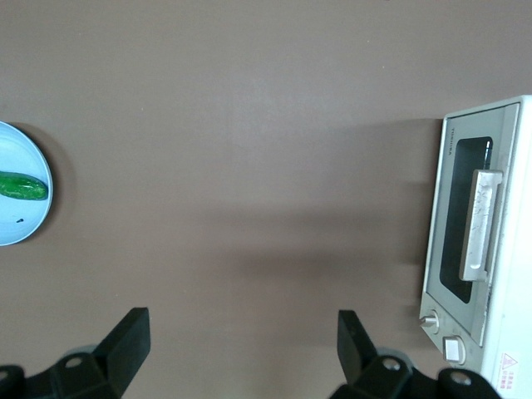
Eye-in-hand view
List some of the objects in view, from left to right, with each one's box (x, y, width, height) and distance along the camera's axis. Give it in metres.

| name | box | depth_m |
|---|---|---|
| green cucumber | [0, 171, 48, 29] | 0.544 |
| light blue plate | [0, 122, 53, 124] | 0.586 |
| white toaster oven | [420, 96, 112, 303] | 0.398 |

